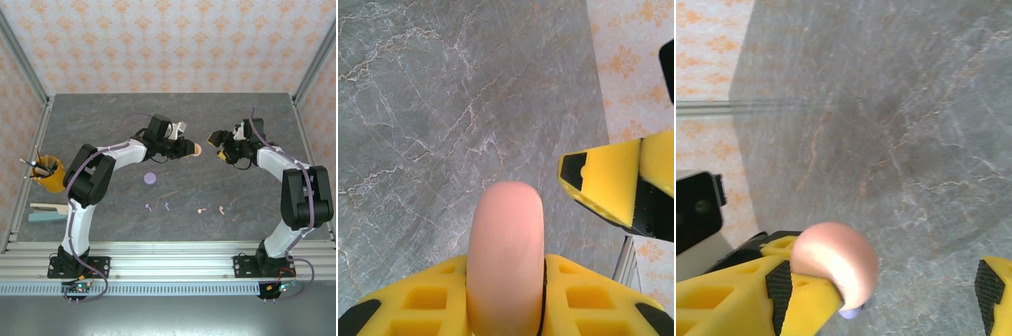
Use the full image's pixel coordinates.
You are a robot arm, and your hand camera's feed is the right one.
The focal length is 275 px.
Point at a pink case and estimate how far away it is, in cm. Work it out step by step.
Pixel: (837, 265)
Opposite edges: (802, 232), (872, 293)
Size in pixels = √((872 − 802)² + (293 − 232)²) = 93 px
Actual size ≈ 4.7 cm
Depth = focal length × actual size ÷ size in pixels = 275 × 4.7 ÷ 93 = 13.9 cm
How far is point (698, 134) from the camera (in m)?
0.741
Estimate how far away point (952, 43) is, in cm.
16.8
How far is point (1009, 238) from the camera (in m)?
0.159
